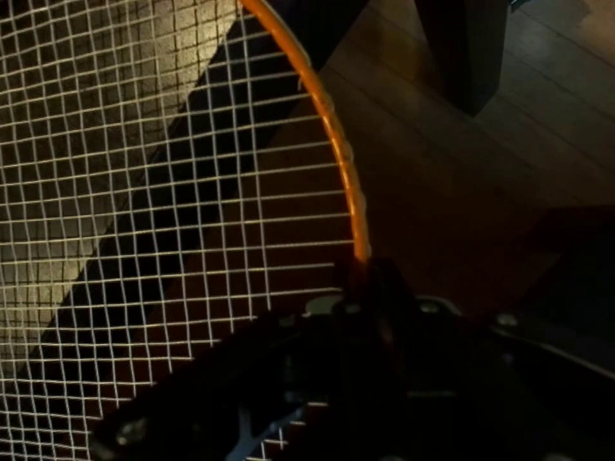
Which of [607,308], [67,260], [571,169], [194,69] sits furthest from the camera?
[571,169]

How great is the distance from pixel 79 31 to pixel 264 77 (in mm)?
102

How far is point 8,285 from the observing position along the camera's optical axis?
24.3 centimetres

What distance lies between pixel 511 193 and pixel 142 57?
0.780 m

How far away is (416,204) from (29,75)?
764mm

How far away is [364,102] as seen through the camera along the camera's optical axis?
938mm

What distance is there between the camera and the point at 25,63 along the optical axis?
0.231 m

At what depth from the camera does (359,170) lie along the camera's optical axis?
0.947 m

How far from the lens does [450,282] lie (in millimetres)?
897

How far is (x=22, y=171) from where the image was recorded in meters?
0.242

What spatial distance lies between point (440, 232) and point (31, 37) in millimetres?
782

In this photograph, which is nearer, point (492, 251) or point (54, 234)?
point (54, 234)

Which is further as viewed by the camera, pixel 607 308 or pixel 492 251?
pixel 492 251

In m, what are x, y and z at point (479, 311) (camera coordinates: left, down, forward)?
(-0.315, 0.149, 0.882)

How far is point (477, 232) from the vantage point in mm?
877

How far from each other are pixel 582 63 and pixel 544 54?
59 mm

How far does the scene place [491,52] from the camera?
58.2cm

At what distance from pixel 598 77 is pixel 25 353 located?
898mm

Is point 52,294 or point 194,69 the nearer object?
point 194,69

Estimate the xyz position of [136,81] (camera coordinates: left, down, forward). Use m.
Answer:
(0.077, -0.067, 0.208)

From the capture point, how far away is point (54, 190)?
236 millimetres

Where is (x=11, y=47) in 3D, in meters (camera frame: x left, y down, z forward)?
(0.149, -0.092, 0.230)

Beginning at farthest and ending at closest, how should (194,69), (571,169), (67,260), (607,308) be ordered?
1. (571,169)
2. (607,308)
3. (67,260)
4. (194,69)
